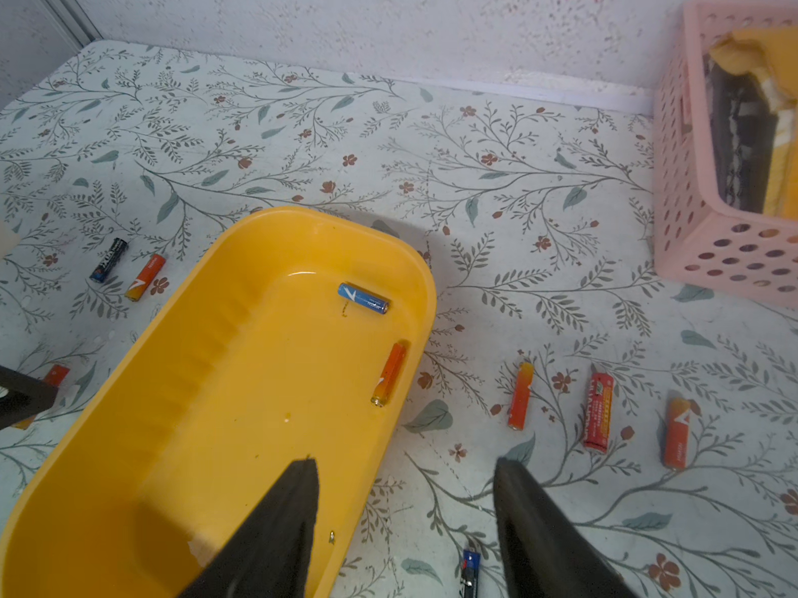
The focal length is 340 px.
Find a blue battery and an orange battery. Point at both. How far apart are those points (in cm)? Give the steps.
Blue battery: pixel (353, 293), depth ≈ 27.9 cm
Orange battery: pixel (525, 377), depth ≈ 24.0 cm
Difference in the image plane ≈ 13.9 cm
Depth difference = 27.9 - 24.0 = 3.9 cm
Total distance = √(difference in the image plane² + depth difference²) = √(13.9² + 3.9²) = 14.4 cm
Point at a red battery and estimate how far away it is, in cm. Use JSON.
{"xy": [602, 381], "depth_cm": 23.1}
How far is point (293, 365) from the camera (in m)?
0.265
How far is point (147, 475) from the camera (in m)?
0.229
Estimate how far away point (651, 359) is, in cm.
24.8
